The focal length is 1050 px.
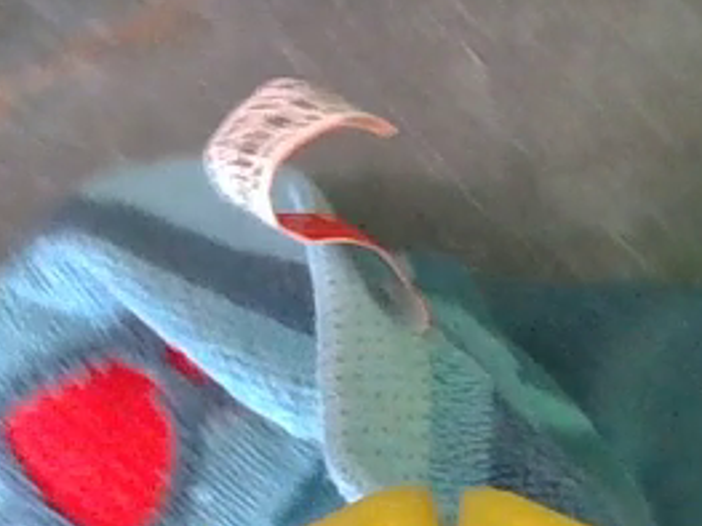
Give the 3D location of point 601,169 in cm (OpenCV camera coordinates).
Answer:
(4.9, -1.8, 20.0)

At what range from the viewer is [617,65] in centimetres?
19.7

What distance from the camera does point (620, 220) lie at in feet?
0.653

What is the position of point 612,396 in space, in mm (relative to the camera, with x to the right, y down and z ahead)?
(50, 25, 198)

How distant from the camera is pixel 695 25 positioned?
19.2 cm

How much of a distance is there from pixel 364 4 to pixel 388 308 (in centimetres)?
8.9

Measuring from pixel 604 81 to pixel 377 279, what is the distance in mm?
76

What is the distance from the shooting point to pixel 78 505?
17.6 cm

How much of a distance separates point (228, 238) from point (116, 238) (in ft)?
0.060

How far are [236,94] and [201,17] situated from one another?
1.9cm

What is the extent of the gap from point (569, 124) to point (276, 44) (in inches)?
2.54

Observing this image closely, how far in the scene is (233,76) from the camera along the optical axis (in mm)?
223

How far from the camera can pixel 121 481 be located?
0.173 metres

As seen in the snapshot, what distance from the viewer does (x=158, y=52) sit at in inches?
8.99

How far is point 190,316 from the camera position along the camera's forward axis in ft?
0.533

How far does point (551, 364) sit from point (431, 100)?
0.189 feet

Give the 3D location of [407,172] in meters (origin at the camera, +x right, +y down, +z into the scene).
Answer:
(0.012, -0.019, 0.212)

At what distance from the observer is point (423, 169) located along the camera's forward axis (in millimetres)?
211
